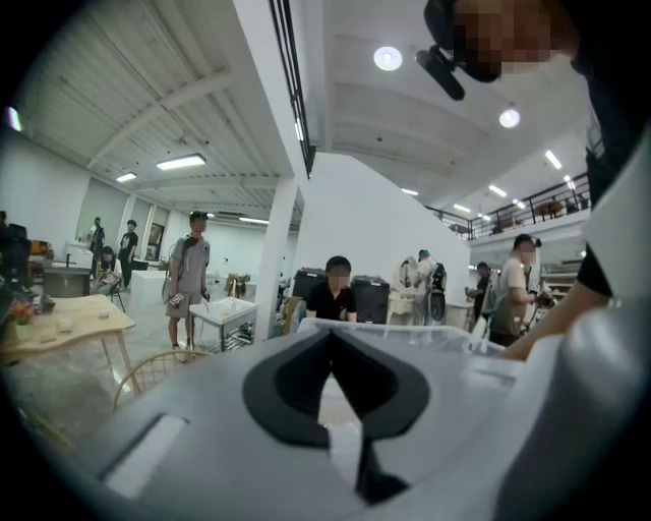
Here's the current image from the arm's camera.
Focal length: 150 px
What's the distance to the hall at (188,275) from the camera position? Tell me briefly.
Answer:
Around 4.6 ft.
Tell which is farther away: the spot at (390,282) or the spot at (282,193). Tell me briefly.
Answer:
The spot at (390,282), I'd say.
What distance is the spot at (307,219) from the camera at? Tell me briefly.
Answer:
9.6 ft or so.
Estimate depth: the spot at (311,216). Tell me briefly.
Answer:
I'd say 9.7 ft.
Where along the depth axis is the spot at (427,345), counting from the camera? Tell me briefly.
Answer:
1.6 ft or so.
I want to know how far the spot at (218,143) is from the camera. Tell me briefly.
Answer:
The spot at (218,143) sits about 5.4 ft away.
How far back from the lens is the spot at (453,288)? Tell me briefly.
Answer:
About 9.6 ft from the camera.
Based on this photo, what's the distance between the hall at (188,275) and the spot at (311,216)? Tell me briefly.
Answer:
7.4 ft or so.
